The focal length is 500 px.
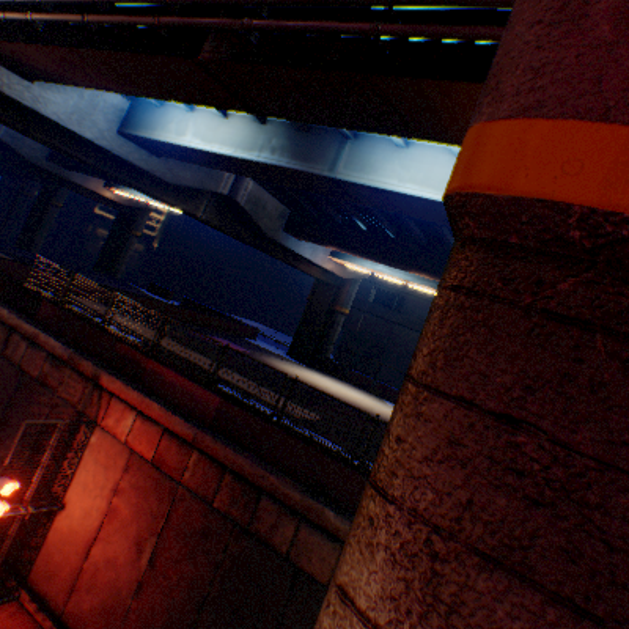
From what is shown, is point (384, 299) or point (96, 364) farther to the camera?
point (384, 299)

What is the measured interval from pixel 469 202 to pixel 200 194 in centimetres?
2530

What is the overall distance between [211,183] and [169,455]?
13966mm

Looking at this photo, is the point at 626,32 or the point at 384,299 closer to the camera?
the point at 626,32

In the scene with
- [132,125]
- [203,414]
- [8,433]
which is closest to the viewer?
[203,414]

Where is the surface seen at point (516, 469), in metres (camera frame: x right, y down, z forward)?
(0.66, 0.49, 1.62)

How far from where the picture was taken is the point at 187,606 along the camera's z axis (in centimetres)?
1327

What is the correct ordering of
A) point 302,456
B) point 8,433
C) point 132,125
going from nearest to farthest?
point 302,456 < point 8,433 < point 132,125

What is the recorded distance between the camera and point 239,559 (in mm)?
12784

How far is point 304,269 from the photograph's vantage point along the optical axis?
34481 mm

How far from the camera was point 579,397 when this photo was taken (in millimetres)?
1557

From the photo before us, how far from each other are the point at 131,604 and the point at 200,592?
2.24m

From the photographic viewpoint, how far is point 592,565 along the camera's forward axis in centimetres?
147

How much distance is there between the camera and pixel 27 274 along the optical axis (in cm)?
2708

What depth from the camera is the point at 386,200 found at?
46.8 feet

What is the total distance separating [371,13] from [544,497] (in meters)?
8.20

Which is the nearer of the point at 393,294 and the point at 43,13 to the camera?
the point at 43,13

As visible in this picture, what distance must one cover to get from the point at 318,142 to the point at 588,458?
47.1ft

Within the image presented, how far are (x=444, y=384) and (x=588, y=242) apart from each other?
0.71m

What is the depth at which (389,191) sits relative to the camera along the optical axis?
13206 mm

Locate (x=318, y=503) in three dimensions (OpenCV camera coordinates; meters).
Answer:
(0.18, 4.10, 11.76)

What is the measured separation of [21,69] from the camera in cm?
1635

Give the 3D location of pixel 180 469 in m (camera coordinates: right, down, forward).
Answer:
(-3.38, 3.92, 14.22)
